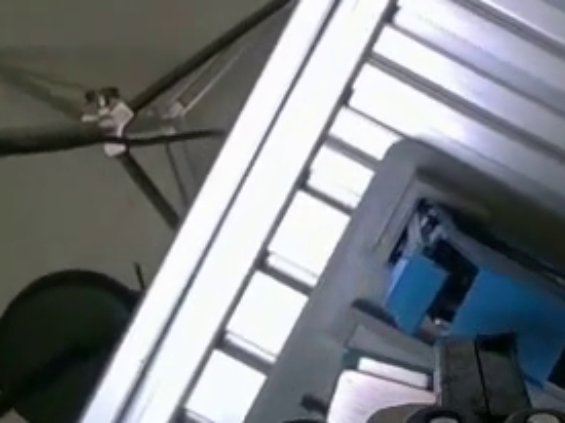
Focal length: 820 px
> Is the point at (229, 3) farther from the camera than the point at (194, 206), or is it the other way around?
the point at (229, 3)
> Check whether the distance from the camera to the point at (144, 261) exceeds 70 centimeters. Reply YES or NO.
YES
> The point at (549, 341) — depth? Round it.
19 centimeters
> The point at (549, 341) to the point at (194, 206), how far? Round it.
20 centimeters
